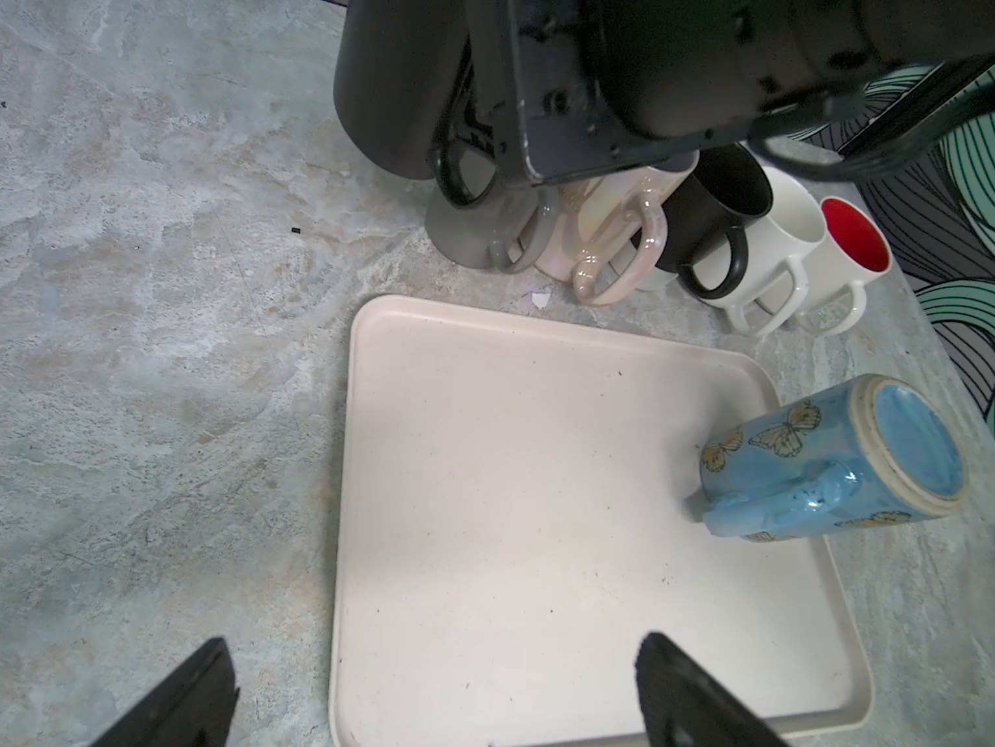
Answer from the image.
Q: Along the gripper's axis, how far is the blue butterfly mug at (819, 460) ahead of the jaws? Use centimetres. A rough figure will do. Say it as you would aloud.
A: sixteen centimetres
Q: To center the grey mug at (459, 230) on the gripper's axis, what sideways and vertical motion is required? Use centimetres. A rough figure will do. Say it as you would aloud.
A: right: two centimetres, then up: four centimetres
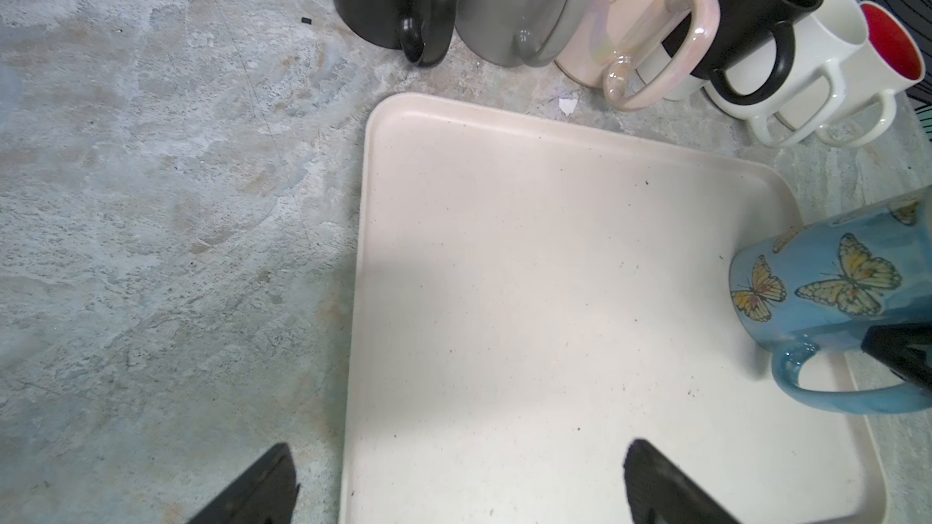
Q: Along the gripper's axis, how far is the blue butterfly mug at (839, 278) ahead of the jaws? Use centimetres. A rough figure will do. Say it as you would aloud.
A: twelve centimetres
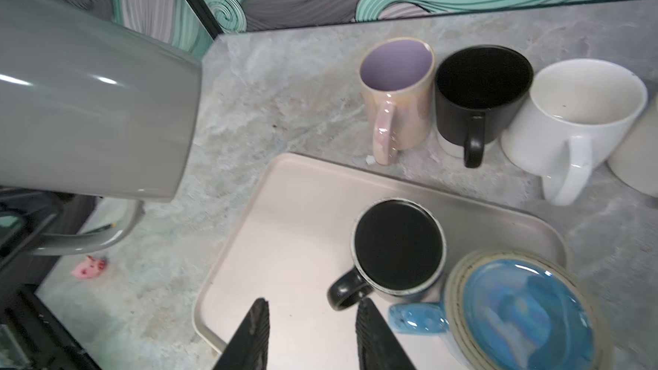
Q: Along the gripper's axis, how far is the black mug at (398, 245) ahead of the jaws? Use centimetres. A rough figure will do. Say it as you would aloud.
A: eleven centimetres
